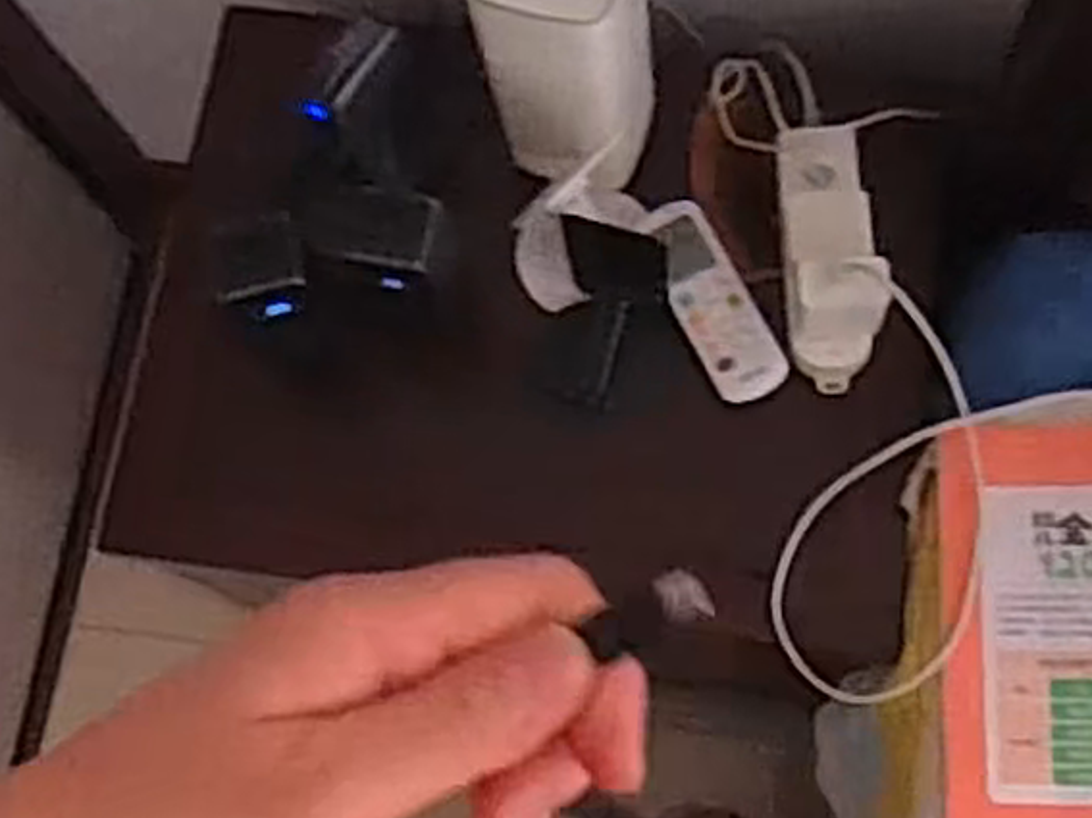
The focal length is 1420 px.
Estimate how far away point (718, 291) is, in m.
0.912
